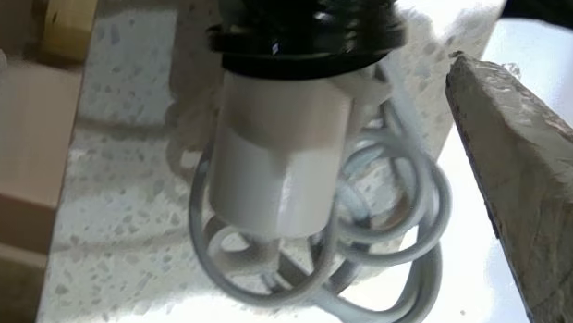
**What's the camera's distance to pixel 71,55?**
0.700 meters

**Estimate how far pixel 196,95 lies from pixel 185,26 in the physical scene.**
0.026 meters

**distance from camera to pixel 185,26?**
0.211 meters

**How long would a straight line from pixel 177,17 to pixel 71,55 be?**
0.545 meters

